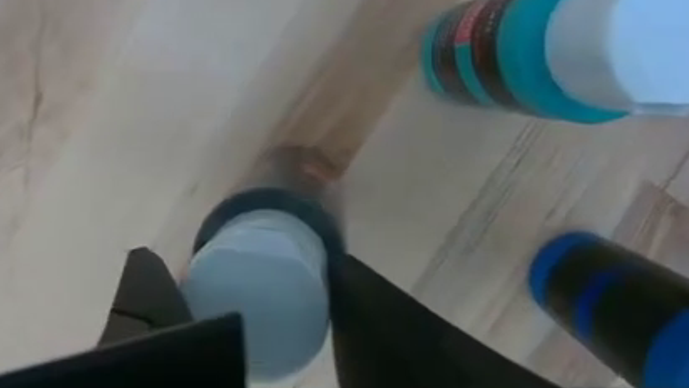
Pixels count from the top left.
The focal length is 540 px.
the small white-capped bottle at 256,298 camera distance: 9.1 cm.
front-most of the surface at 296,347, the surface at 258,34: The surface at 296,347.
the surface at 658,121 z distance from camera: 20.0 cm.
depth of the surface at 684,331: 14.2 cm.
the small white-capped bottle at 256,298 / the surface at 57,186 distance: 12.2 cm.
the surface at 0,298 depth from viewpoint: 18.2 cm.
